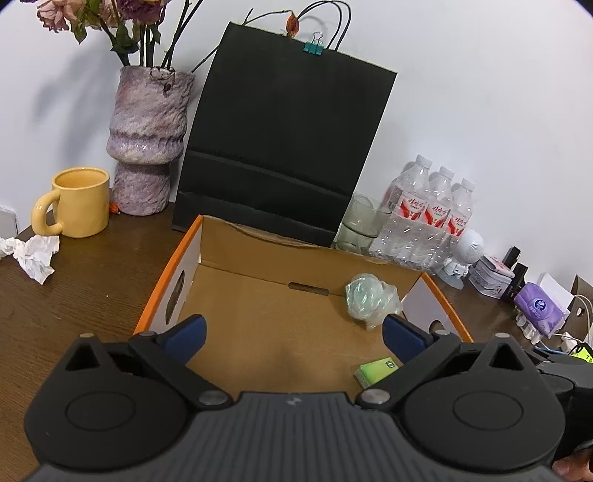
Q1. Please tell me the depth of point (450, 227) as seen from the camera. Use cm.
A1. 51.2 cm from the camera.

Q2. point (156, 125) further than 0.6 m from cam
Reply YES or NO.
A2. NO

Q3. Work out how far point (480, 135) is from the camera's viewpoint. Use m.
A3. Around 0.468 m.

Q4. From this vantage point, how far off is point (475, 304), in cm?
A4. Depth: 51.9 cm.

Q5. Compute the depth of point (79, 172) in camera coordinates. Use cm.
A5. Maybe 32.6 cm.

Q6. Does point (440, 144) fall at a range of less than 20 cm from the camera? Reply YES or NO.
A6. NO

